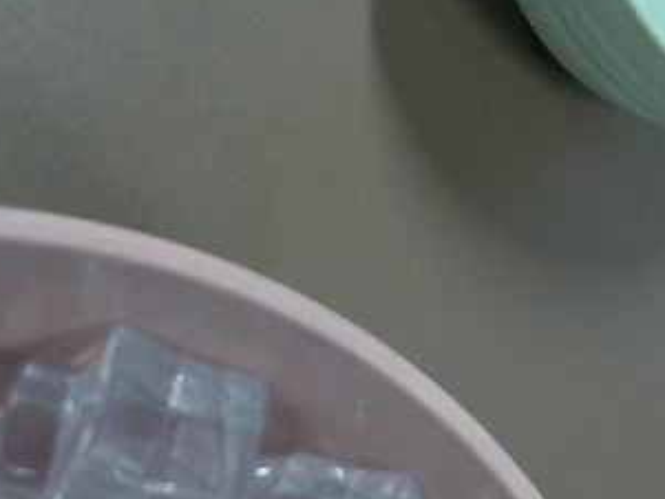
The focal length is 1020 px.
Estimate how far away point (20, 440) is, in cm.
16.8
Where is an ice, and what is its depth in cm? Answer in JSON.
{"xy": [157, 400], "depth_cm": 17.7}
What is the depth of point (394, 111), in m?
0.253
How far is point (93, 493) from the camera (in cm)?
17.1
